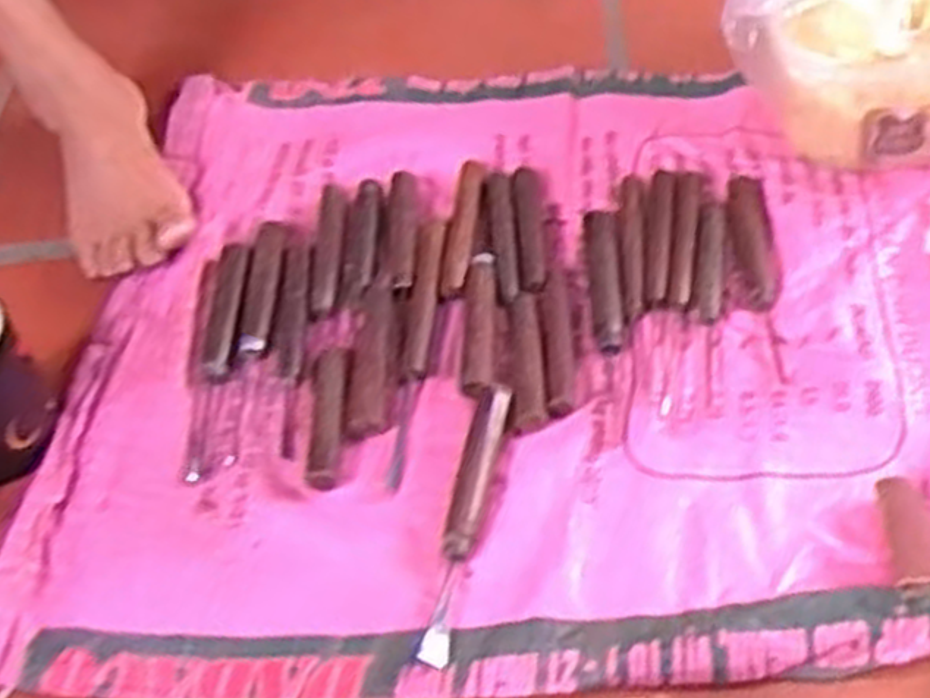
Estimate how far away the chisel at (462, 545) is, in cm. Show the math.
Endpoints: (498, 385), (427, 667)
Physical size ≈ 16.5 cm
Size in pixels = √((498 - 427)² + (667 - 385)²) = 291 px
Focal length ≈ 1160 px
Distance from the camera = focal length · physical size / size in pixels = 1160 · 16.5 / 291 = 65.8 cm
